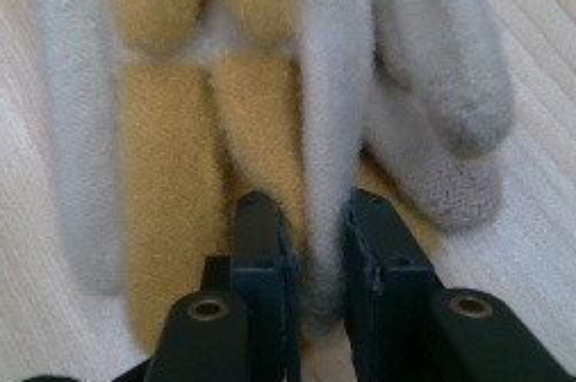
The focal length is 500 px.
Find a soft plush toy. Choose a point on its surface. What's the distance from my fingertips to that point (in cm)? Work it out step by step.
Where the fingertips would meet: pixel (304, 221), depth ≈ 11.2 cm
Soft plush toy: pixel (260, 42), depth ≈ 8.1 cm
Ahead = object depth − fingertip depth = 8.1 − 11.2 = -3.1 cm
Right of the fingertips ≈ -1.0 cm
Down from the fingertips ≈ -3.1 cm
Total distance = √(ahead² + right² + down²) = √((-3.1)² + (-1.0)² + (-3.1)²) = 4.5 cm
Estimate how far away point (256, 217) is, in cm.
8.2
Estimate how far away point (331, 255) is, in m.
0.087
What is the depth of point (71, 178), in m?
0.095
